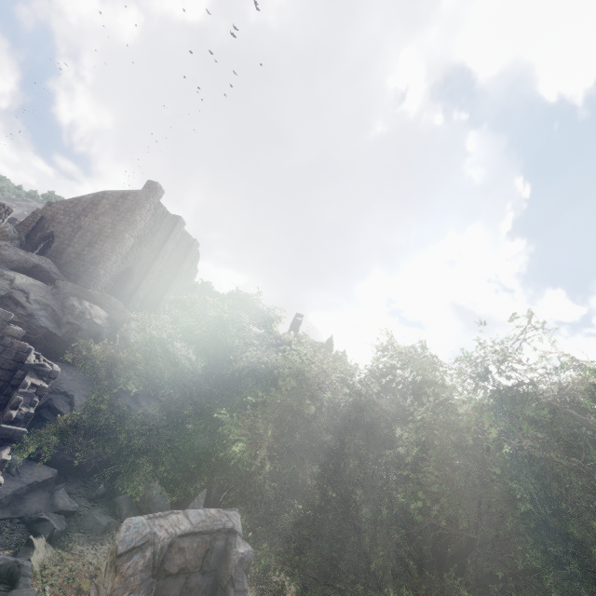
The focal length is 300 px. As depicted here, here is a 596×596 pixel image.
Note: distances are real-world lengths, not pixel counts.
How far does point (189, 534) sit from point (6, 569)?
653 cm

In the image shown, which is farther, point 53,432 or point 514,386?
point 53,432

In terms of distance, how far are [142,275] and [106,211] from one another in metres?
6.70

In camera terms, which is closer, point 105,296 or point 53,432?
point 53,432

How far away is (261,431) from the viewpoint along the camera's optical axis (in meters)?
5.54

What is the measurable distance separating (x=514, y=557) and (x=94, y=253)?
105ft

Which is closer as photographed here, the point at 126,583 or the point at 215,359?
the point at 126,583

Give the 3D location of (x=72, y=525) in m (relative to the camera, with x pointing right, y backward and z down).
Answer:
(-9.80, -12.94, 9.89)

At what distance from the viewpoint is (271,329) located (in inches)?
439

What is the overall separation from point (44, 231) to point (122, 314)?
1425 centimetres

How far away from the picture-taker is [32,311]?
18.4m

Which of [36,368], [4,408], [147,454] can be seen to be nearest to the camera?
[147,454]

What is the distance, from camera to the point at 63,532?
12.2 meters

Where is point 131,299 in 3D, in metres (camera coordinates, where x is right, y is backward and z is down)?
(-16.71, -29.95, 0.14)

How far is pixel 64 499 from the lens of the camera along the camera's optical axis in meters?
13.6

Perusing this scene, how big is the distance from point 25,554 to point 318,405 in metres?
12.4

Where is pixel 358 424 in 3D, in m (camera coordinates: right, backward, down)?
(1.32, -6.44, 2.73)

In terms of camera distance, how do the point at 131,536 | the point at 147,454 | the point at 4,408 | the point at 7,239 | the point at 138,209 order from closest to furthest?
the point at 131,536 → the point at 147,454 → the point at 4,408 → the point at 7,239 → the point at 138,209

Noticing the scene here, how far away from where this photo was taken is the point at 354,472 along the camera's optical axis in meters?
5.06

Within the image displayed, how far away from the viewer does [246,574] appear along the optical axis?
9.90 ft

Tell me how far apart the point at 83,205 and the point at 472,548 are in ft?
120

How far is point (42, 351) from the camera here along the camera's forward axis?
18906 millimetres

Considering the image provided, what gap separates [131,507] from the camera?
1526 centimetres
